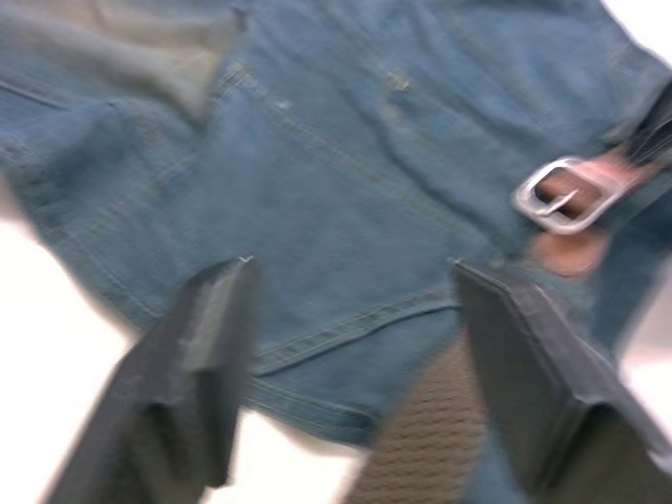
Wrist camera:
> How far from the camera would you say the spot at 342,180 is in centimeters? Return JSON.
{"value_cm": 24.3}
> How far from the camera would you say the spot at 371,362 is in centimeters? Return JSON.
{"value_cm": 18.4}
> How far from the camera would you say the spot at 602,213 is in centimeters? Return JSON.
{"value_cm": 22.8}
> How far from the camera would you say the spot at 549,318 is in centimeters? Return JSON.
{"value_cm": 6.7}
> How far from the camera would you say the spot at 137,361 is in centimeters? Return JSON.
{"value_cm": 6.0}
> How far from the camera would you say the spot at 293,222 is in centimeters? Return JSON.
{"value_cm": 22.7}
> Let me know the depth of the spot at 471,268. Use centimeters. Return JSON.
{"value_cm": 9.0}
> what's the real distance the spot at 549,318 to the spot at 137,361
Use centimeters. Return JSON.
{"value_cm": 6.5}
